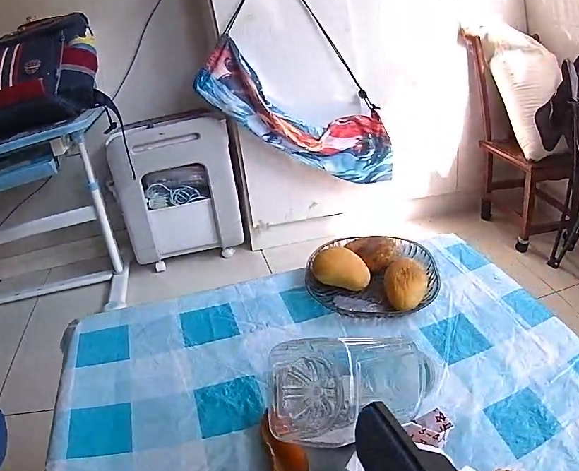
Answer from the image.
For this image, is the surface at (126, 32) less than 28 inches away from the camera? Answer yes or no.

No.

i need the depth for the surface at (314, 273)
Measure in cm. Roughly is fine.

47 centimetres.

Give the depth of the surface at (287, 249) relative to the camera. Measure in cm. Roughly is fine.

145 centimetres.

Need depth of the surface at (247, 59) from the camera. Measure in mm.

1176 millimetres.

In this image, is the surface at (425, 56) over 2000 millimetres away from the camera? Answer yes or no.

No.

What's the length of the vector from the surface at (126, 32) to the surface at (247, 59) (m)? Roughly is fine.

0.44 metres.

